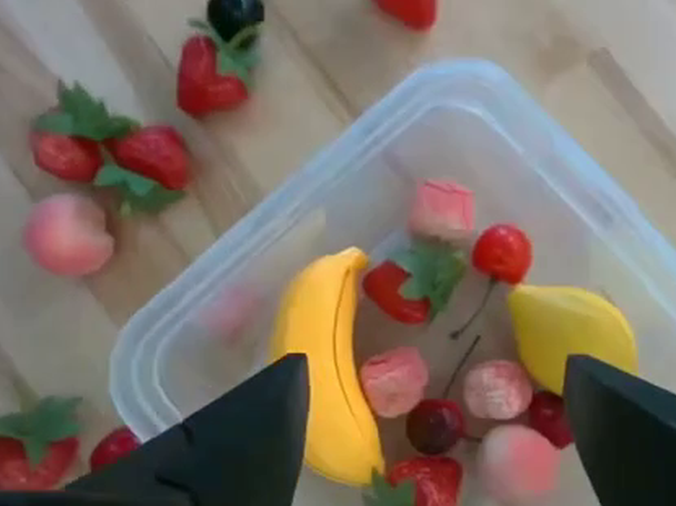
- claw tip to the red cherry at (546, 412) distance: 128 mm.
- finger-to-strawberry at (30, 451) gap: 191 mm.
- TCP to the small pink fruit at (69, 241) along tool axis: 104 mm.
- the small pink fruit at (69, 241) offset left or right of the fingertips: Left by 142 mm.
- the tupperware at (456, 127) L-R distance from jaws: Right by 14 mm.
- the tupperware at (456, 127) forward distance from tips along the tool axis: 164 mm.
